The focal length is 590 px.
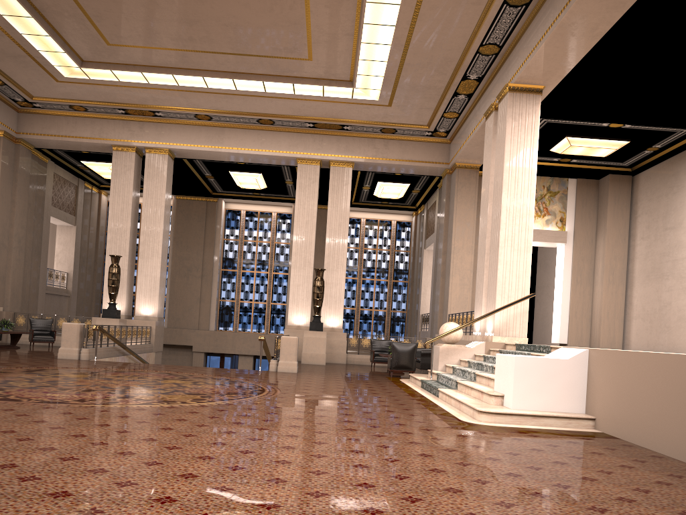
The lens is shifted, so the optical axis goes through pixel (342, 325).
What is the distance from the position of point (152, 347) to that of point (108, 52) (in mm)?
8179

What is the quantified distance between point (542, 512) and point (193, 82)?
598 inches

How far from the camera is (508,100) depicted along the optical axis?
12.3m

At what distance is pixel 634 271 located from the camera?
17891 mm

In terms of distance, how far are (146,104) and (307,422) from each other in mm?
14509

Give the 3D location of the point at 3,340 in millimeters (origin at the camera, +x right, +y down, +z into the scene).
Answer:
(-10402, 458, 18057)

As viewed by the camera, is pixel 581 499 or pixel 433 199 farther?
pixel 433 199

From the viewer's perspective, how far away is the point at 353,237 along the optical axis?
26023mm

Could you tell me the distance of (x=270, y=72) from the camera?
589 inches

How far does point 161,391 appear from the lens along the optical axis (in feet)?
27.2

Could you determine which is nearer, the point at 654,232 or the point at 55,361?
the point at 55,361

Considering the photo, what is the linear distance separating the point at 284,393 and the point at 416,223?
58.6 feet

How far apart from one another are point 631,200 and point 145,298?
608 inches

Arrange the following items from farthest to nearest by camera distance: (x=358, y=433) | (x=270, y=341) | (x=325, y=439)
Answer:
(x=270, y=341), (x=358, y=433), (x=325, y=439)

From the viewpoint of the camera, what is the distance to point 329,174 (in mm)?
20298

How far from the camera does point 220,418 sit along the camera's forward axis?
6.18 metres

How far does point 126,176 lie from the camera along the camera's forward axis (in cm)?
1845

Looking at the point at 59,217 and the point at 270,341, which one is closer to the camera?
the point at 59,217

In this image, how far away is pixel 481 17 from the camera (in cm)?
1157

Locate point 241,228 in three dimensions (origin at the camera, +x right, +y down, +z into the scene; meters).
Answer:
(-4.45, -4.24, 25.86)

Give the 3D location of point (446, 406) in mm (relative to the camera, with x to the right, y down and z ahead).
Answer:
(1484, 1166, 8464)

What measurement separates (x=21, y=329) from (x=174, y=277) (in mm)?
7241

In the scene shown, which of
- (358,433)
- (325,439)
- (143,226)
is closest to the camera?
(325,439)
